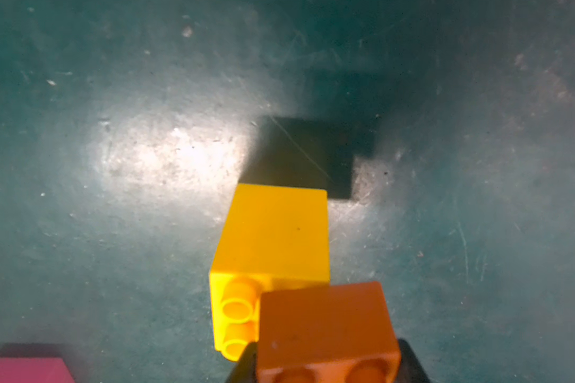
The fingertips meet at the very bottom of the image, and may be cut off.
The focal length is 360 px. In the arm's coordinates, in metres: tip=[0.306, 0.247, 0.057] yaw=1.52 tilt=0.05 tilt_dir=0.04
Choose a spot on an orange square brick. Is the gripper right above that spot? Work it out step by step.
Orange square brick: pixel (328, 355)
Where the gripper would land: (317, 365)
Gap right in the image ≈ 0.002 m
Gap up in the image ≈ 0.024 m
Image right, in the arm's axes = (cos(yaw), sin(yaw)) = (cos(1.52), sin(1.52)) = (0.051, 0.999)
Image up, in the arm's axes = (-sin(yaw), cos(yaw)) = (-0.999, 0.051)
Move = gap right · image right + gap up · image up = 0.002 · (0.051, 0.999) + 0.024 · (-0.999, 0.051) = (-0.024, 0.003) m
New position = tip + move = (0.306, 0.247) + (-0.024, 0.003) = (0.282, 0.250) m
Length of the move = √((-0.024)² + 0.003²) = 0.024 m
Lined up (within 0.02 m)? 0.024 ≥ 0.02, so no
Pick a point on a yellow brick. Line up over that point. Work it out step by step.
Yellow brick: pixel (272, 249)
Where the gripper would land: (317, 365)
Gap right in the image ≈ -0.013 m
Gap up in the image ≈ 0.021 m
Image right, in the arm's axes = (cos(yaw), sin(yaw)) = (cos(1.52), sin(1.52)) = (0.051, 0.999)
Image up, in the arm's axes = (-sin(yaw), cos(yaw)) = (-0.999, 0.051)
Move = gap right · image right + gap up · image up = -0.013 · (0.051, 0.999) + 0.021 · (-0.999, 0.051) = (-0.022, -0.012) m
New position = tip + move = (0.306, 0.247) + (-0.022, -0.012) = (0.284, 0.235) m
Length of the move = √((-0.022)² + (-0.012)²) = 0.025 m
Lined up already (within 0.02 m)? 0.025 ≥ 0.02, so no
